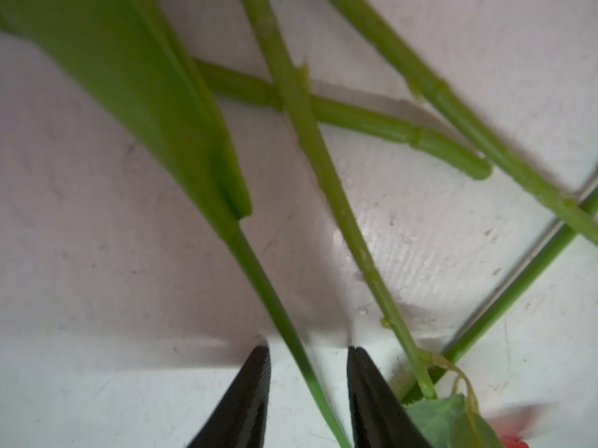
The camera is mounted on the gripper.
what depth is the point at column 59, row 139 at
5.5 centimetres
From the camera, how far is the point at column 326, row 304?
8.9 centimetres
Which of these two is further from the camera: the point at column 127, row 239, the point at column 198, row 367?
The point at column 198, row 367
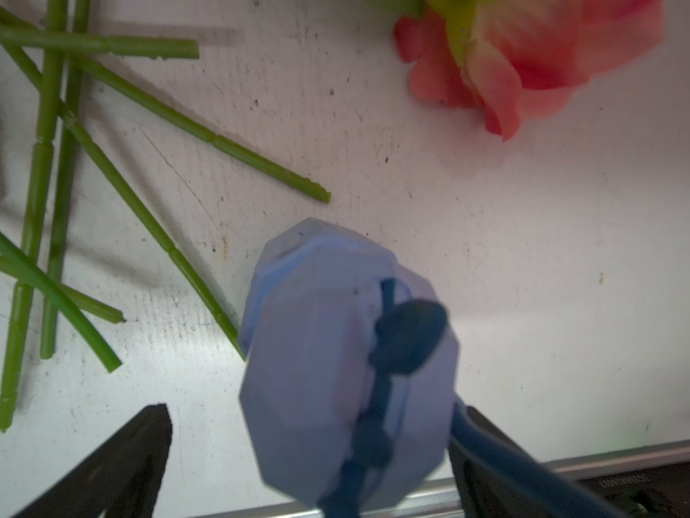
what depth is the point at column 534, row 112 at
12.8 centimetres
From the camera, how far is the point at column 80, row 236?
12.3 centimetres
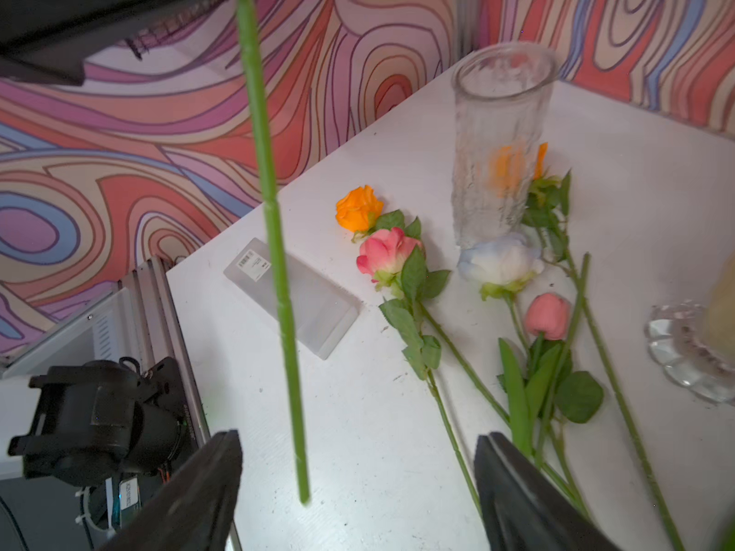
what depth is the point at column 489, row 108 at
24.9 centimetres
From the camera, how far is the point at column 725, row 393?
27.1 centimetres
